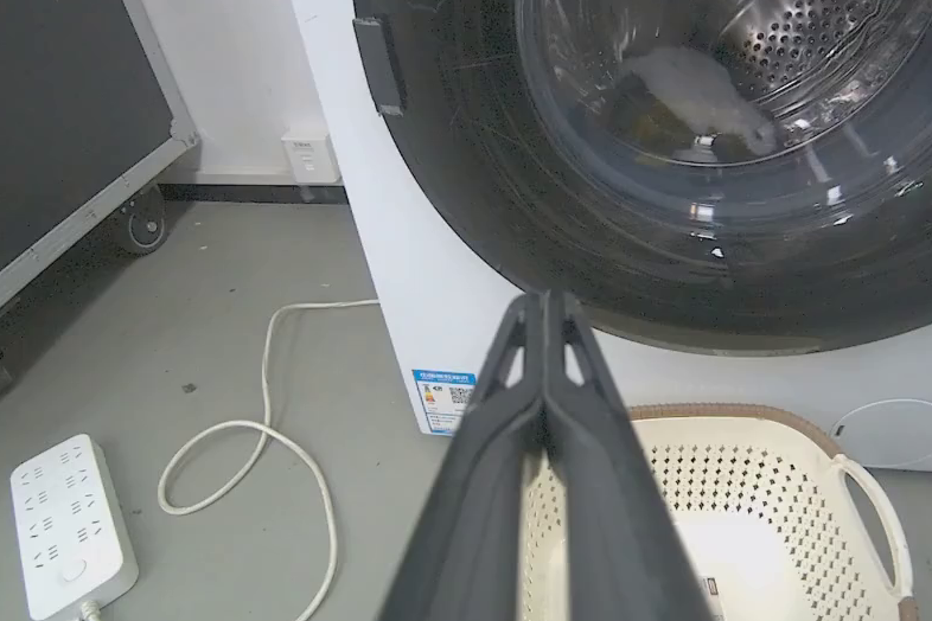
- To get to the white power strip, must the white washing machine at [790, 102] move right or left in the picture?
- left
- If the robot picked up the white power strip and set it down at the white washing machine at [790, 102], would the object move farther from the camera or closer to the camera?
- closer
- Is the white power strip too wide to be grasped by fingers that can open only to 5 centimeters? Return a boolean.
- true
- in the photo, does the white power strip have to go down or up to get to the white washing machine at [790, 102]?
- up
